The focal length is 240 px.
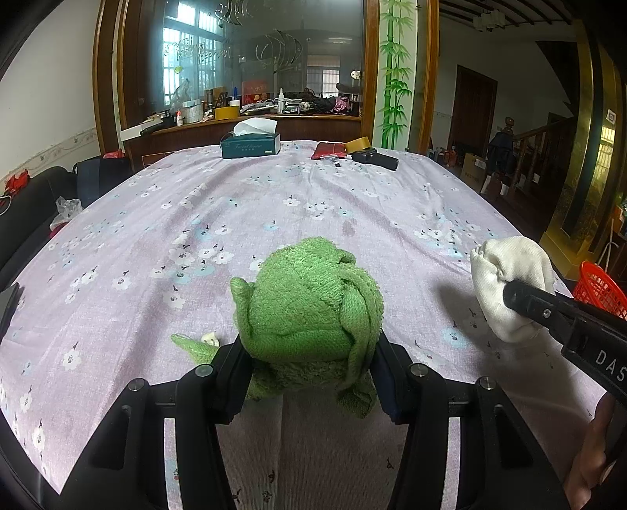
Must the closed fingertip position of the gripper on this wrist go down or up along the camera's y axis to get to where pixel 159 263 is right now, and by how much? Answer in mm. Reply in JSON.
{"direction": "up", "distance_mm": 33}

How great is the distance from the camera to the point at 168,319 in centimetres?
16.7

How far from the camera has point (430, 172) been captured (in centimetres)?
53.5

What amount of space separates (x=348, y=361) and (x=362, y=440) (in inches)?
2.62

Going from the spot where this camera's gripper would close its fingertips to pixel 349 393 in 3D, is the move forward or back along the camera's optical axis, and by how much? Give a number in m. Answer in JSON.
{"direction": "back", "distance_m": 0.033}

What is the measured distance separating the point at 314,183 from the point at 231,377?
380mm

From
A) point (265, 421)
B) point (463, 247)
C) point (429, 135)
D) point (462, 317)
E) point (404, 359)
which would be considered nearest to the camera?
point (404, 359)

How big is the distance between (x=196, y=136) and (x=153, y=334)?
3.249 ft

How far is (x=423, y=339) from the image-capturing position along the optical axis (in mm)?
162

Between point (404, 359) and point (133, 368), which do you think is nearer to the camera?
point (404, 359)

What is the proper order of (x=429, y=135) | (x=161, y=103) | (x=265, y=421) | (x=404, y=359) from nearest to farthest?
(x=404, y=359)
(x=265, y=421)
(x=429, y=135)
(x=161, y=103)

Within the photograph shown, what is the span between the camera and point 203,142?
0.864 metres

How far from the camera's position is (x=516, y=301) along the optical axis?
0.108 metres

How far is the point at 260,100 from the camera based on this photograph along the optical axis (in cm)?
90.1

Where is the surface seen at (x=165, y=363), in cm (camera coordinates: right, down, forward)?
(-10.3, 7.2, 13.7)

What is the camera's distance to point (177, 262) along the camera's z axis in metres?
0.217

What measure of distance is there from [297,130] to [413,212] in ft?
2.299

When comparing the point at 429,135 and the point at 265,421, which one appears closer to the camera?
the point at 265,421

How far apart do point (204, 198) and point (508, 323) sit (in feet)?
1.311

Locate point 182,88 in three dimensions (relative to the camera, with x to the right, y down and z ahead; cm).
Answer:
(-67.0, -89.3, 87.8)

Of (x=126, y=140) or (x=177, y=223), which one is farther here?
(x=126, y=140)

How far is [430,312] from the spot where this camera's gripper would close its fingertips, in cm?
11.4

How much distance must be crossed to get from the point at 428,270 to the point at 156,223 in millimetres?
337

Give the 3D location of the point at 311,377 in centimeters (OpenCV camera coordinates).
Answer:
(0.0, 4.6, 8.7)

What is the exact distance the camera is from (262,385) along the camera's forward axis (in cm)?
9.4

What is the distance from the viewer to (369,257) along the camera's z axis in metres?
0.242

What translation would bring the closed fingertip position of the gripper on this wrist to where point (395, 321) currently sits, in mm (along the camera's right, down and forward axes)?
(65, 13, 46)
